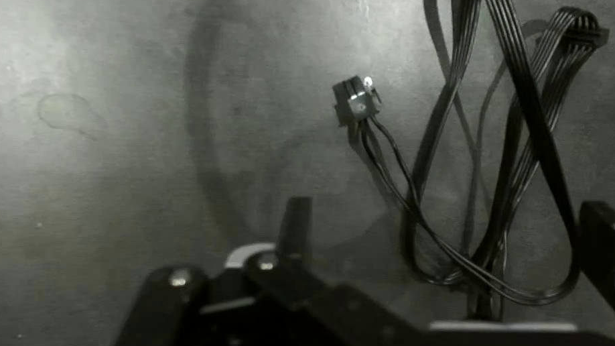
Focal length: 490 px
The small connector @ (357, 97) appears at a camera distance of 242 millimetres.
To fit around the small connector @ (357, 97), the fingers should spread 22 millimetres.
